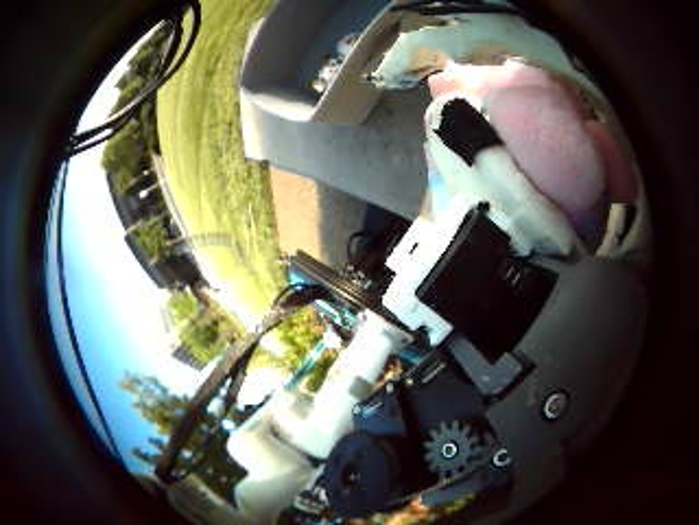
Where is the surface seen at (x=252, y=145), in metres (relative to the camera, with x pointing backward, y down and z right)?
(-0.502, -0.431, -0.369)

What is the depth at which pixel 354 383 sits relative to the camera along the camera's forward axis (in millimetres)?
311

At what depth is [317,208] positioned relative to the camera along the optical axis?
130.0 centimetres

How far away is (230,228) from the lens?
9.083ft

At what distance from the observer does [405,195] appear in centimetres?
36.4

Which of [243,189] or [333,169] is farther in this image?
[243,189]

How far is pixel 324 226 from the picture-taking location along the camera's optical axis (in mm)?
1381

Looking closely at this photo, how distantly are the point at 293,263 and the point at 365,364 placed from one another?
0.312 metres

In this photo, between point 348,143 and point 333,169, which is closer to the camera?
point 348,143

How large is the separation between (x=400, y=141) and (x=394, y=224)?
0.882ft

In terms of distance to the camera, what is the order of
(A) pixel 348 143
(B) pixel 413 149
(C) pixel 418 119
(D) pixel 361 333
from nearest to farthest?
(C) pixel 418 119 → (B) pixel 413 149 → (A) pixel 348 143 → (D) pixel 361 333

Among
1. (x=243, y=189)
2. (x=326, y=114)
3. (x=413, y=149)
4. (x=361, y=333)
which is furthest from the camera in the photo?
(x=243, y=189)

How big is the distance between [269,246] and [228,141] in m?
1.403

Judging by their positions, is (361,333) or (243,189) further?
(243,189)

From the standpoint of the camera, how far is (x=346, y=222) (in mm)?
1230

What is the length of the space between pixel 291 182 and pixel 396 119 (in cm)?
121.5

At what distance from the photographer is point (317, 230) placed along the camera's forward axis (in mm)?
1461

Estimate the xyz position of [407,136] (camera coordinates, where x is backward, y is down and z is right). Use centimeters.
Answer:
(-27.7, -24.4, 11.8)

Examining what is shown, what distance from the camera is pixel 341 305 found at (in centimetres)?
42.9

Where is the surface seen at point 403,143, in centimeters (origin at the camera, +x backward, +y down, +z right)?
(-29.1, -23.6, 11.1)

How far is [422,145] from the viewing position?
27.2cm

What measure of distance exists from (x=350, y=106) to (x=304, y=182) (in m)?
1.094

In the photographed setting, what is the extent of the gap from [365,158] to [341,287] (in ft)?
1.030
